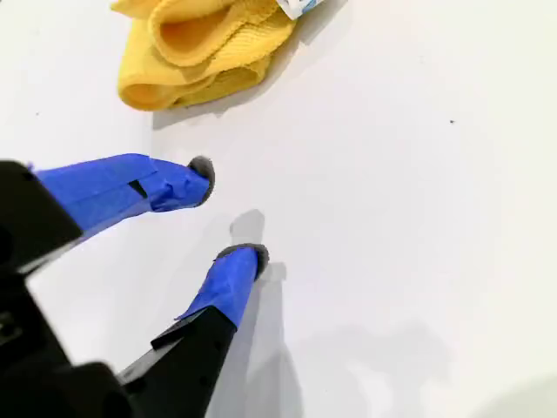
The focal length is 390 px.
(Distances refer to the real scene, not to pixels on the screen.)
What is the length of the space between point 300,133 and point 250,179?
1.30 inches

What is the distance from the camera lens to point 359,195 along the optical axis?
15.6 centimetres

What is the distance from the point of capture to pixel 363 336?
0.142 m

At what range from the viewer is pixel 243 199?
0.189 metres

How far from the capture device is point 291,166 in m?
0.177

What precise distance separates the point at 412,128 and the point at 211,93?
10.6 cm

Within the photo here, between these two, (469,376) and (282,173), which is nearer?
(469,376)

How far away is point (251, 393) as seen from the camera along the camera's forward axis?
16.4 centimetres

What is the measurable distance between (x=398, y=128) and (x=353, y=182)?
27mm

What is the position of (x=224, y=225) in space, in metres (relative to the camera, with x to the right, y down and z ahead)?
(-0.028, 0.009, 0.193)

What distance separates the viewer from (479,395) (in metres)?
0.124

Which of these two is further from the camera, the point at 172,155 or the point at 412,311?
the point at 172,155

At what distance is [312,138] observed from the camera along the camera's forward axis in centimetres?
17.4

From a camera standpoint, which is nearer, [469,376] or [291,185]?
[469,376]

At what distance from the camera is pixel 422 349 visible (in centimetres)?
13.4

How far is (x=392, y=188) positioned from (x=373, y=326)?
52 mm

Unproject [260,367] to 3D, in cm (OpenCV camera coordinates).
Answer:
(-0.9, 6.6, 16.4)
